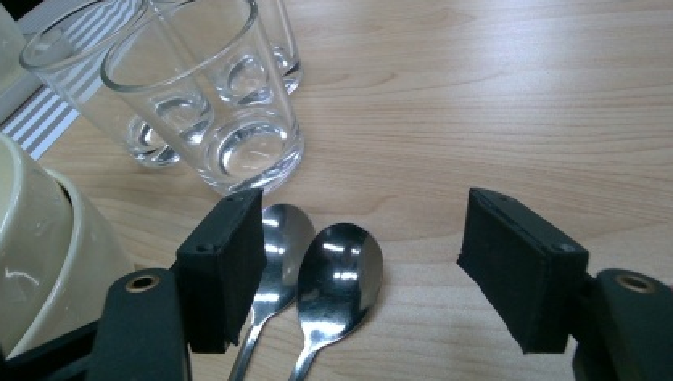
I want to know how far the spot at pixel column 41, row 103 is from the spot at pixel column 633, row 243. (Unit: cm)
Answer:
45.9cm
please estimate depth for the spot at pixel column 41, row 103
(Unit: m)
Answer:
0.333m
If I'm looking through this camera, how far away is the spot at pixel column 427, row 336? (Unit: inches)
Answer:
5.4in
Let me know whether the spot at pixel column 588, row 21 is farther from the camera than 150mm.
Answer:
Yes
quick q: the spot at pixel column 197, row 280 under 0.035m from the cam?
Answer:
No
